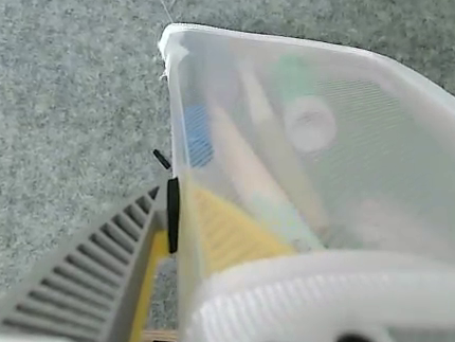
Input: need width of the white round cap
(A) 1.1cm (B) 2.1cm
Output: (B) 2.1cm
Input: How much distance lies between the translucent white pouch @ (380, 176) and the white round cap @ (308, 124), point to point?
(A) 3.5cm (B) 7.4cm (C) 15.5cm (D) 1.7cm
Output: (A) 3.5cm
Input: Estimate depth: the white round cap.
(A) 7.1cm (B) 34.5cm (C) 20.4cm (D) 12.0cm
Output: (C) 20.4cm
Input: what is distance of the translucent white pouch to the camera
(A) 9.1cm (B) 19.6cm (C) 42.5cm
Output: (B) 19.6cm
